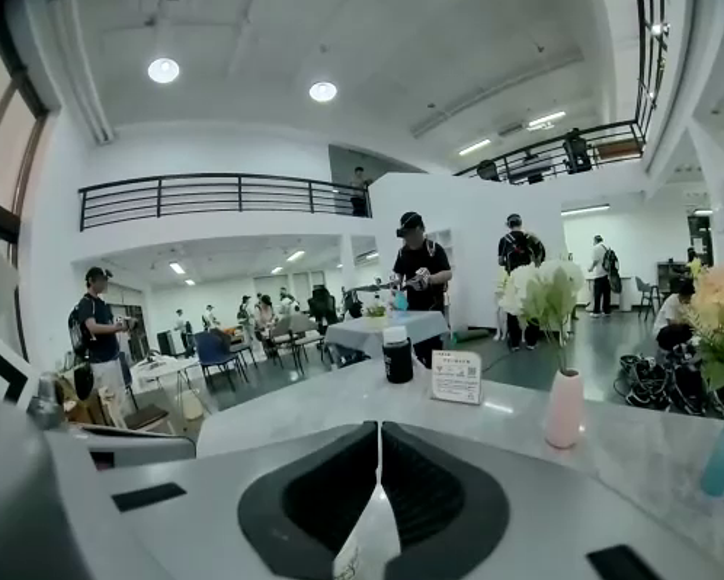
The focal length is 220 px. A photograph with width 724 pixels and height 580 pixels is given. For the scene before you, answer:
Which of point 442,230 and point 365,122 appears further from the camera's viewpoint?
point 365,122

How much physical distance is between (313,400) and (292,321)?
270.8 centimetres

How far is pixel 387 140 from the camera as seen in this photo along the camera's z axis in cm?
558.2

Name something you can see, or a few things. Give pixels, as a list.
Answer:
- pale strip (365, 566)

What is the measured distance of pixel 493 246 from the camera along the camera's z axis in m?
3.086

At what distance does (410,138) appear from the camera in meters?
6.047

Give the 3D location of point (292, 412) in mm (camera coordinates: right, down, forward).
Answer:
(-183, 309, 503)

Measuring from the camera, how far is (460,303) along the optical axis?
3486mm

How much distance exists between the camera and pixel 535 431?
0.879ft

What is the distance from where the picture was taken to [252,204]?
154.04 inches

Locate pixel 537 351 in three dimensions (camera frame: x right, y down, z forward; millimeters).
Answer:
(2138, 701, 2143)

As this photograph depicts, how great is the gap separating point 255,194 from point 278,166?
32.92 inches

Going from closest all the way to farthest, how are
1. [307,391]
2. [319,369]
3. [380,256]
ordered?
[307,391]
[319,369]
[380,256]

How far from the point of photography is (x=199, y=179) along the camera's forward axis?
3.386m

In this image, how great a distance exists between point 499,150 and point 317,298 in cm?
556.5

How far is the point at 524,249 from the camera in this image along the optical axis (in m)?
2.268

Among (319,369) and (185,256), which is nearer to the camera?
(319,369)

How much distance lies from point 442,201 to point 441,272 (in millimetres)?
2594
